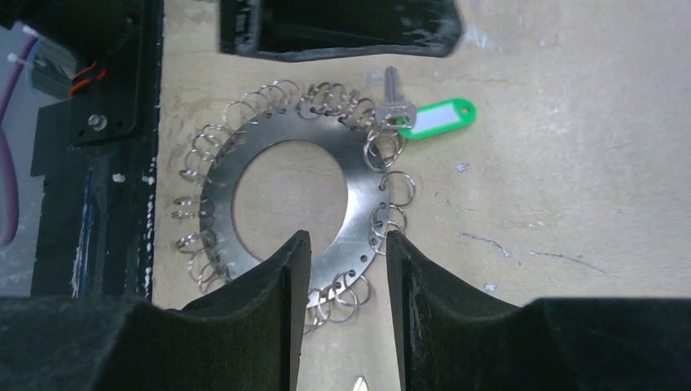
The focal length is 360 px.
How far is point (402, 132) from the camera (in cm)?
21.4
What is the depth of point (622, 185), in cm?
18.6
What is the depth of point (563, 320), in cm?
3.3
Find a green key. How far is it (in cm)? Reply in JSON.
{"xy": [447, 116], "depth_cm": 21.1}
